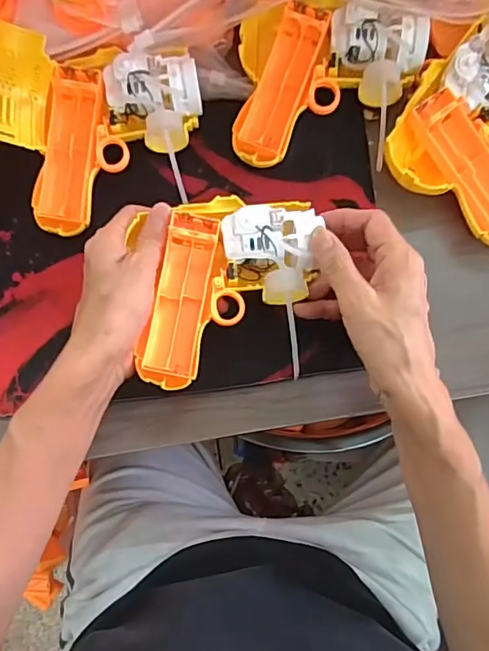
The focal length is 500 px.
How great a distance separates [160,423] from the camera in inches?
14.46

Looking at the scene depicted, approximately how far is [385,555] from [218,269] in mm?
306

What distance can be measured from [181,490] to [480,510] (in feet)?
1.020

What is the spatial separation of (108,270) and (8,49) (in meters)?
0.172

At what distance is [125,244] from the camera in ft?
1.148

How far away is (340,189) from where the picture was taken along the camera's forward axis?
1.336 feet

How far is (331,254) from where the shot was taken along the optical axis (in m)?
0.330

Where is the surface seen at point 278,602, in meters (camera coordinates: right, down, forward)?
(0.022, 0.180, 0.294)

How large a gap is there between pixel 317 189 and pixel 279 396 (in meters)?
0.163

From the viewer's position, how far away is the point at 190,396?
37.0 centimetres

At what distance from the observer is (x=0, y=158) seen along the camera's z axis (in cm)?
40.9

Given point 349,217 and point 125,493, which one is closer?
point 349,217

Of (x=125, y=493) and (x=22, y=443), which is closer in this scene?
(x=22, y=443)

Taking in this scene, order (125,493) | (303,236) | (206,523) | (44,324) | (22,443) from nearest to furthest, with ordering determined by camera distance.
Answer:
(22,443) → (303,236) → (44,324) → (206,523) → (125,493)

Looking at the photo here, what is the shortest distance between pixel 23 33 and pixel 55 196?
9.9 cm

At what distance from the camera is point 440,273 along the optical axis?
1.306 feet

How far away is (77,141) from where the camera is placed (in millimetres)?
404

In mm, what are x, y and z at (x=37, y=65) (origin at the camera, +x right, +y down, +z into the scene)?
(-145, -176, 391)

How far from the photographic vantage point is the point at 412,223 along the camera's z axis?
16.14 inches

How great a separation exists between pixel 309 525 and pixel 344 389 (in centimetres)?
16.8

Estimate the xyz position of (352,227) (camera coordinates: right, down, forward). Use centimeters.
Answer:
(7.3, -6.3, 35.3)

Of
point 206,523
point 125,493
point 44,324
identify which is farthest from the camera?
point 125,493
